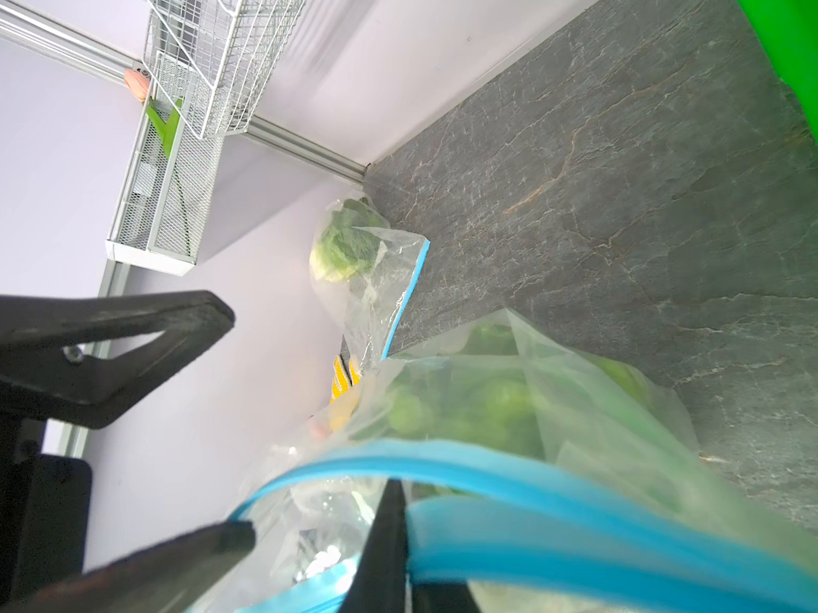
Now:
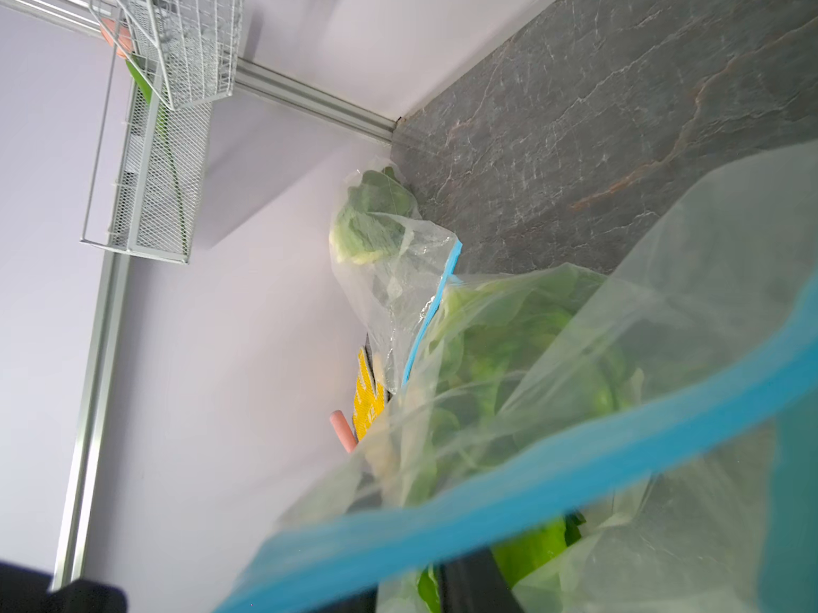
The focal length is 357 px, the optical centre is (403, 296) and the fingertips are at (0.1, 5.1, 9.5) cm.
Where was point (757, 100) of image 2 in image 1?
[600, 141]
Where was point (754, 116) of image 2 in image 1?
[600, 149]
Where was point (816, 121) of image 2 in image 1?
[627, 151]
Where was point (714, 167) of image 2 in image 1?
[583, 179]
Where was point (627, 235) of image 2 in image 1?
[540, 225]
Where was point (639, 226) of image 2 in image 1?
[546, 218]
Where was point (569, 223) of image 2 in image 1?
[504, 223]
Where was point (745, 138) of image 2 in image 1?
[597, 161]
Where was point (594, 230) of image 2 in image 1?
[520, 226]
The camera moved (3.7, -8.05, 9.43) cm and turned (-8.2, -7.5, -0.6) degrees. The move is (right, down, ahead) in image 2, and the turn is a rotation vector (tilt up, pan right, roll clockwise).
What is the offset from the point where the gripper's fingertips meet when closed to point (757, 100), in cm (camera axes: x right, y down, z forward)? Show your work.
Same point in image 1: (600, 141)
Lens distortion: small
Corrected for the turn = (600, 141) rotated by (8.2, 7.5, 0.6) degrees = (689, 60)
Shift in x = 689 - 757 = -68 px
Pixels from centre = 689 - 403 = 286 px
Depth = (focal length * move right - pixels from centre * move ahead) / shift = (357 * 3.7 - 286 * 9.43) / (-68) = (1320.9 - 2696.98) / (-68) = -1376.08 / (-68) = 20.2 cm
Right of the camera: about 20.1 cm
Down from the camera: about -10.3 cm
From the fingertips = (right, down, depth) - fingertips = (20.1, -10.3, 20.2) - (0.1, 5.1, 9.5) = (20.0, -15.4, 10.7) cm
Is that point where the fingertips would close? no
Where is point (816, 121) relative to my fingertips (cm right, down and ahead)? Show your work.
Same point in image 1: (627, 151)
Lens distortion: small
Corrected for the turn = (627, 151) rotated by (8.2, 7.5, 0.6) degrees = (722, 71)
Shift in x = 722 - 816 = -94 px
Pixels from centre = 722 - 403 = 319 px
Depth = (focal length * move right - pixels from centre * move ahead) / shift = (357 * 3.7 - 319 * 9.43) / (-94) = (1320.9 - 3008.17) / (-94) = -1687.27 / (-94) = 17.9 cm
Right of the camera: about 20.8 cm
Down from the camera: about -8.2 cm
From the fingertips = (right, down, depth) - fingertips = (20.8, -8.2, 17.9) - (0.1, 5.1, 9.5) = (20.7, -13.3, 8.4) cm
Is that point where the fingertips would close? no
